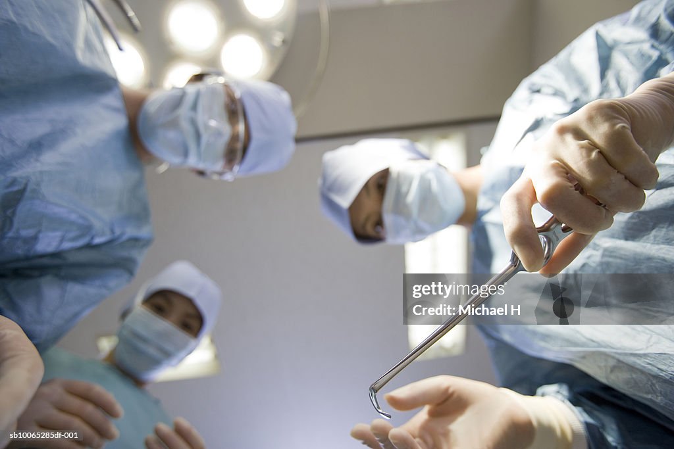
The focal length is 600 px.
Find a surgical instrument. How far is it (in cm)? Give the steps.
Position in the image: (500, 279)
Opposite edges: (370, 398), (563, 224)
Size in the image = √((563 - 370)² + (398 - 224)²) = 260 px
Real size ≈ 22.4 cm
Depth = focal length × real size / size in the image = 600 × 22.4 / 260 = 51.7 cm
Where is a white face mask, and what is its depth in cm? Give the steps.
Position in the image: (187, 125)
Opposite edges: (140, 112), (229, 138)
Size in the image = √((229 - 140)² + (138 - 112)²) = 93 px
Real size ≈ 13.3 cm
Depth = focal length × real size / size in the image = 600 × 13.3 / 93 = 85.8 cm
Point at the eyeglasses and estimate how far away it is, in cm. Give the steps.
Position in the image: (237, 133)
Opposite edges: (222, 76), (232, 179)
Size in the image = √((232 - 222)² + (179 - 76)²) = 103 px
Real size ≈ 15.7 cm
Depth = focal length × real size / size in the image = 600 × 15.7 / 103 = 91.5 cm
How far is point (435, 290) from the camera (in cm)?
58.6
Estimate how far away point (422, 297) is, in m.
0.590
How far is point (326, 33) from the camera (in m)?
1.017
